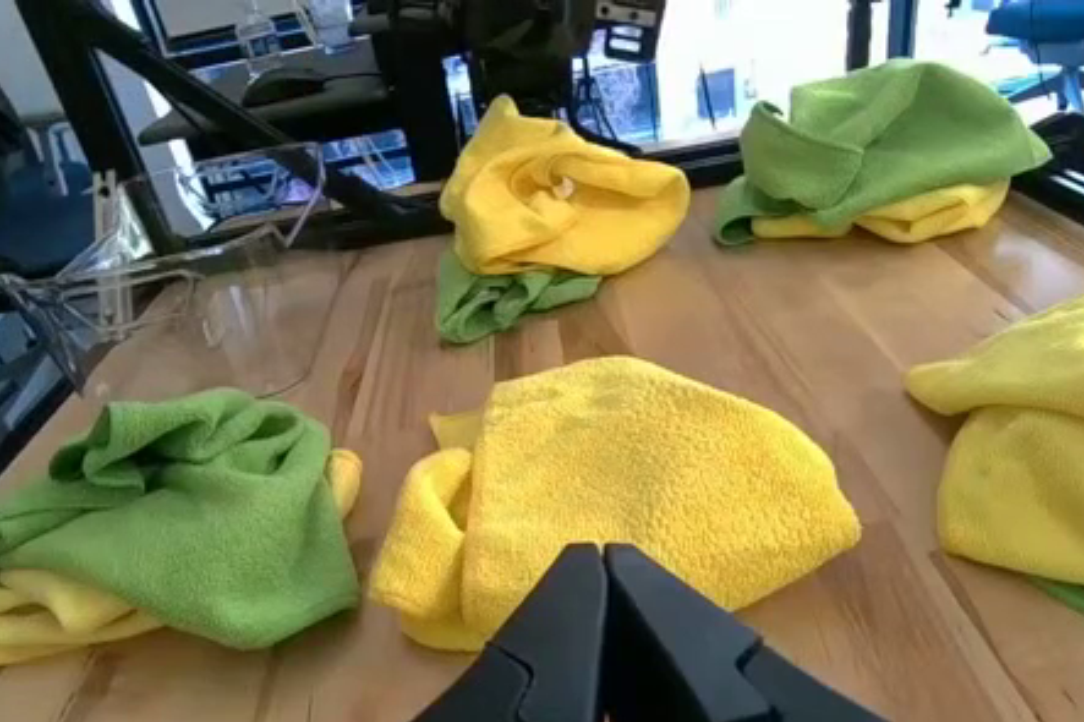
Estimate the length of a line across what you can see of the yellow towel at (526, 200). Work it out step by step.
Physical size ≈ 15.6 cm
Edge pixels: (456, 171), (653, 253)
Size in the image = √((653 − 456)² + (253 − 171)²) = 213 px
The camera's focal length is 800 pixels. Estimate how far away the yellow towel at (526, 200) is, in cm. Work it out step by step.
Depth = focal length × physical size / size in the image = 800 × 15.6 / 213 = 58.6 cm
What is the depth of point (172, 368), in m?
0.588
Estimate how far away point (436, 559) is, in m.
0.297
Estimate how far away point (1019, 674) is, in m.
0.266
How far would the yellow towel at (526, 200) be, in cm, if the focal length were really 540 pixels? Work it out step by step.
Depth = focal length × physical size / size in the image = 540 × 15.6 / 213 = 39.5 cm
